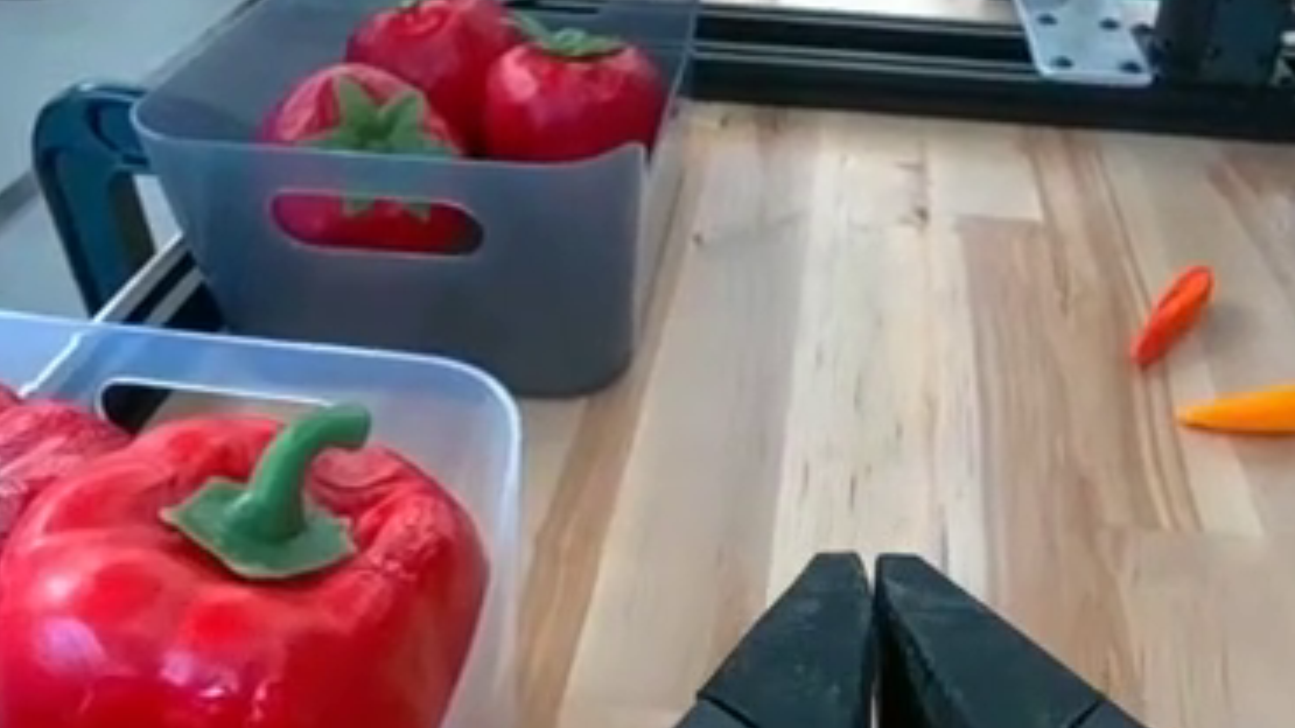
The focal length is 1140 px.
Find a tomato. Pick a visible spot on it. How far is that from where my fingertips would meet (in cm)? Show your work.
Where the fingertips would meet: at (878, 613), depth ~ 11.0 cm
Tomato: at (575, 89), depth ~ 37.4 cm
Forward = object depth - fingertip depth = 37.4 - 11.0 = 26.4 cm
Right of the fingertips ~ -7.5 cm
Down from the fingertips ~ -12.7 cm
Total distance = sqrt(forward**2 + right**2 + down**2) = sqrt(26.4**2 + (-7.5)**2 + (-12.7)**2) = 30.2 cm
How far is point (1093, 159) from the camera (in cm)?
48.3
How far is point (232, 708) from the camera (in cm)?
15.9
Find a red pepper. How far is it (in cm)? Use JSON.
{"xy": [243, 582], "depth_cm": 17.1}
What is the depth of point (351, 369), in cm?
22.0
